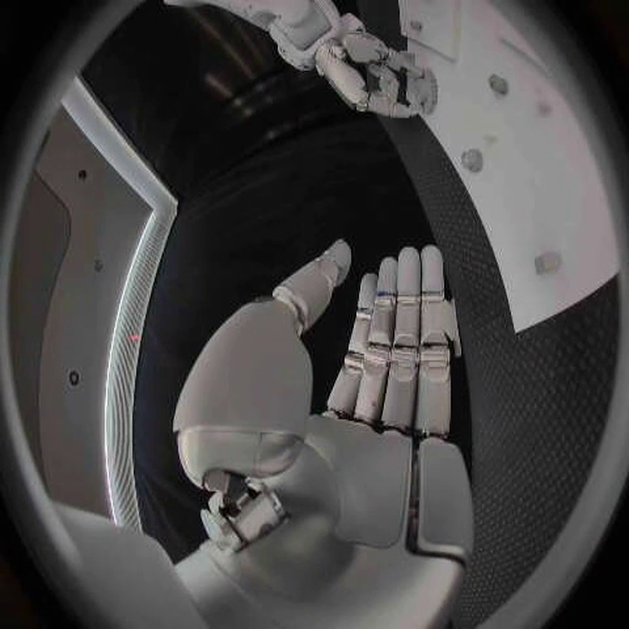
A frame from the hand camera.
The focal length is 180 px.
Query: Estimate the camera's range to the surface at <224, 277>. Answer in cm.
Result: 83.7 centimetres from the camera.
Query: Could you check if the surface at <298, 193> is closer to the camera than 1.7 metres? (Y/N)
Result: Y
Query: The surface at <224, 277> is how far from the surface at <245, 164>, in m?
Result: approx 0.837 metres
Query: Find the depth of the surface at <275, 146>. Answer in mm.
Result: I'd say 1072 millimetres.
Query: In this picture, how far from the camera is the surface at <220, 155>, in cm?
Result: Depth: 105.4 centimetres.
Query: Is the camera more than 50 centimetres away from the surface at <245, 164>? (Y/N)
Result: Y
